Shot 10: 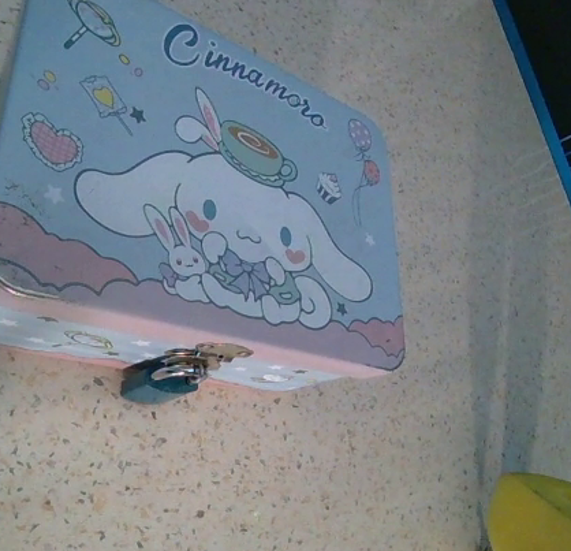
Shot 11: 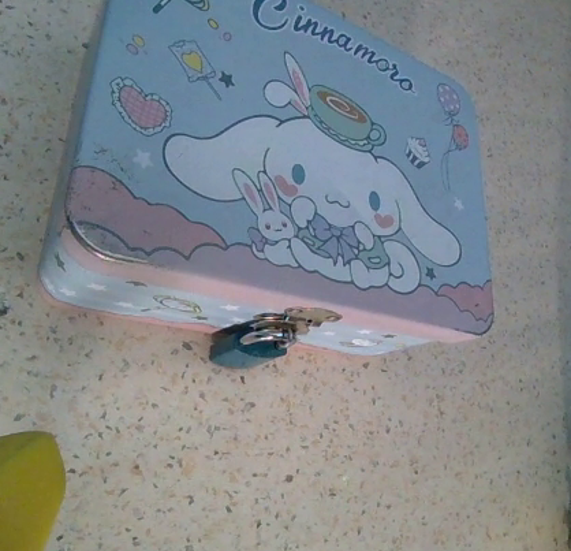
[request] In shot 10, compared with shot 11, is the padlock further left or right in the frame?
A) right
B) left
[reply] B) left
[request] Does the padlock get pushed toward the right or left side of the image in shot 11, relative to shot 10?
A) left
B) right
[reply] B) right
